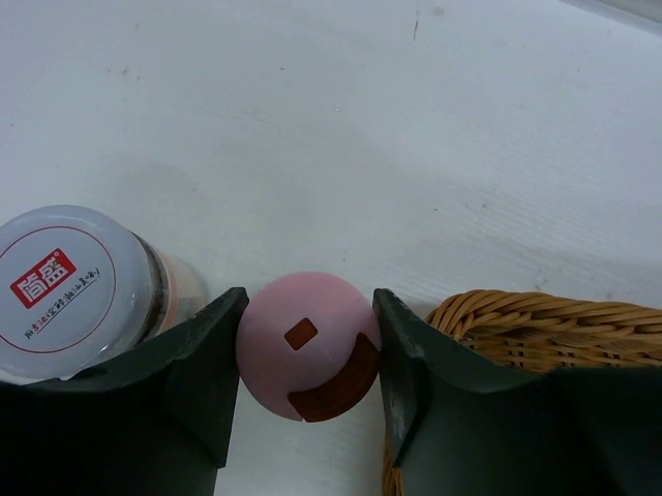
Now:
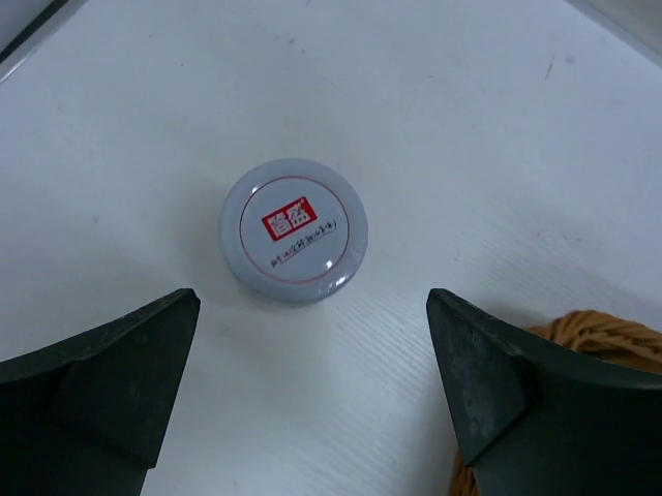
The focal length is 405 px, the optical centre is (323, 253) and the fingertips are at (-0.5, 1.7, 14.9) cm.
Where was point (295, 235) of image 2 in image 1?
[51, 295]
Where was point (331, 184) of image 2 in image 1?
[90, 227]
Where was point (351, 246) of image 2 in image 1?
[120, 291]
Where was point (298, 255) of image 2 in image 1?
[58, 317]
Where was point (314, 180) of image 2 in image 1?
[70, 227]
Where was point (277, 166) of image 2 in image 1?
[26, 221]
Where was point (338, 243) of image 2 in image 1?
[105, 291]
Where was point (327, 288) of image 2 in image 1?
[100, 347]
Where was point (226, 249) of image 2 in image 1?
out of view
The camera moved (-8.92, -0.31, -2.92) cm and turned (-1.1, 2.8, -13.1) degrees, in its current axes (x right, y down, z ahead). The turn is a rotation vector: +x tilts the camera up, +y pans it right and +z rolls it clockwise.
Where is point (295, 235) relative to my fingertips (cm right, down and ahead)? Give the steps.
Match in image 1: (51, 295)
Lens distortion: small
Corrected for the turn = (51, 295) rotated by (1.1, -2.8, 13.1) degrees = (20, 221)
Shift in x = 20 − 295 = -275 px
Pixels from centre = 20 − 323 = -303 px
Depth = (focal length × move right − pixels from centre × move ahead) / shift = (405 × (-8.92) − (-303) × (-2.92)) / (-275) = (-3612.6 − 884.76) / (-275) = -4497.36 / (-275) = 16.4 cm
Right of the camera = (x − centre x) × depth / focal length = (295 − 323) × 16.4 / 405 = -1.1 cm
Down from the camera = (y − centre y) × depth / focal length = (235 − 253) × 16.4 / 405 = -0.7 cm
From the fingertips = (right, down, depth) − fingertips = (-1.1, -0.7, 16.4) − (-0.5, 1.7, 14.9) = (-0.6, -2.4, 1.5) cm
Between the fingers? no
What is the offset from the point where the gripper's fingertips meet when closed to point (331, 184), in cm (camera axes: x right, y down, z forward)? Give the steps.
Match in image 1: (90, 227)
Lens distortion: small
Corrected for the turn = (90, 227) rotated by (1.1, -2.8, 13.1) degrees = (76, 162)
Shift in x = 76 − 331 = -255 px
Pixels from centre = 76 − 323 = -247 px
Depth = (focal length × move right − pixels from centre × move ahead) / shift = (405 × (-8.92) − (-247) × (-2.92)) / (-255) = (-3612.6 − 721.24) / (-255) = -4333.84 / (-255) = 17.0 cm
Right of the camera = (x − centre x) × depth / focal length = (331 − 323) × 17.0 / 405 = 0.3 cm
Down from the camera = (y − centre y) × depth / focal length = (184 − 253) × 17.0 / 405 = -2.9 cm
From the fingertips = (right, down, depth) − fingertips = (0.3, -2.9, 17.0) − (-0.5, 1.7, 14.9) = (0.8, -4.6, 2.1) cm
Between the fingers? no
